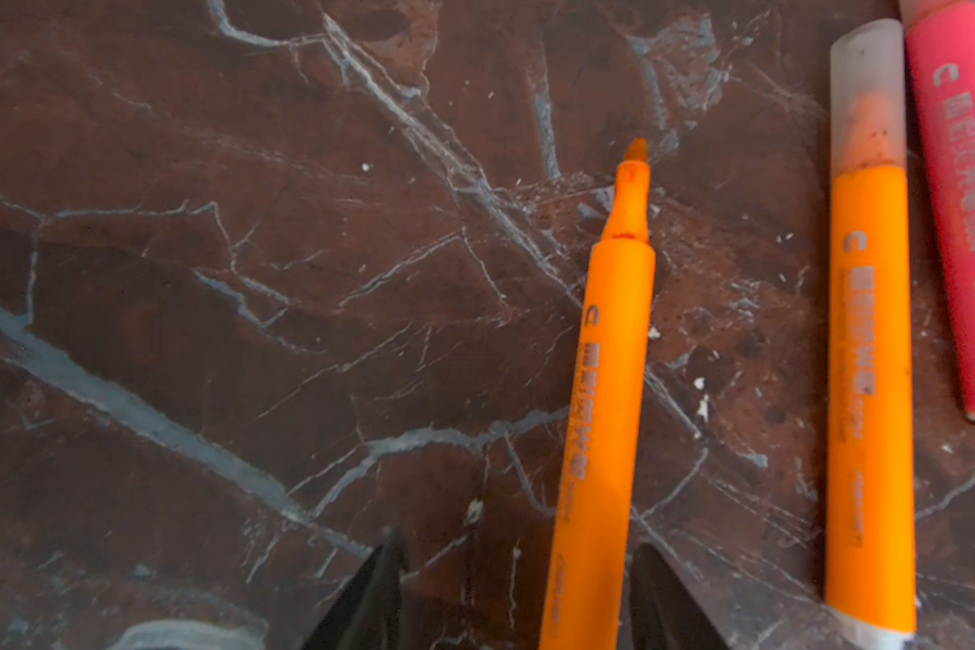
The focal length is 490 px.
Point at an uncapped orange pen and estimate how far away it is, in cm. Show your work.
Position in the image: (598, 406)
Edge pixels: (566, 432), (638, 440)
Apparent span = √((638 − 566)² + (440 − 432)²) = 72 px
Physical span ≈ 1.5 cm
Depth = focal length × physical span / apparent span = 490 × 1.5 / 72 = 10.2 cm
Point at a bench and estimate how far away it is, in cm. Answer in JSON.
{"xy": [126, 244], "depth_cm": 12.2}
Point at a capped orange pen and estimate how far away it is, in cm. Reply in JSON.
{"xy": [869, 356], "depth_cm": 10.7}
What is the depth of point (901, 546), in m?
0.101
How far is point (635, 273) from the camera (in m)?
0.109
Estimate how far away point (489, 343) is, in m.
0.119
